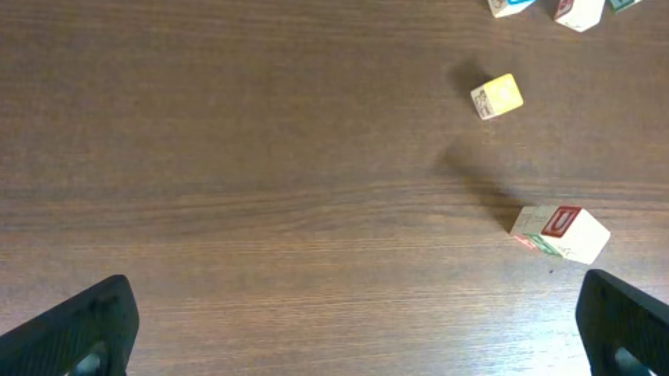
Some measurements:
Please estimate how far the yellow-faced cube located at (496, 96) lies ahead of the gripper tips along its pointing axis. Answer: Looks like 31.1 centimeters.
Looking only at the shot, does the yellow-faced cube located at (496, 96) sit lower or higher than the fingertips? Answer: The yellow-faced cube located at (496, 96) is higher in the shot.
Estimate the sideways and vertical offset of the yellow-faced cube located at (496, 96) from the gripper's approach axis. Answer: The gripper should go 12.2 centimeters to the right and 7.3 centimeters down.
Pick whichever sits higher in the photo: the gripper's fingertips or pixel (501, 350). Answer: The gripper's fingertips are higher in the photo.
